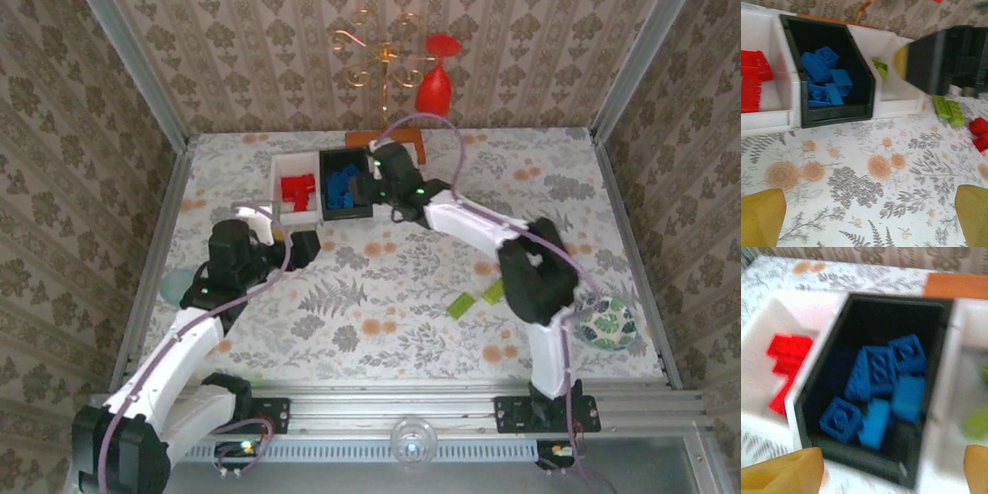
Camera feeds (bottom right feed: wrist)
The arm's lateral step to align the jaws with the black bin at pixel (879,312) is 1.3 centimetres to the left.
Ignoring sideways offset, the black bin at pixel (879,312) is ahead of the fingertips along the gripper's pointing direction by 17.9 centimetres.
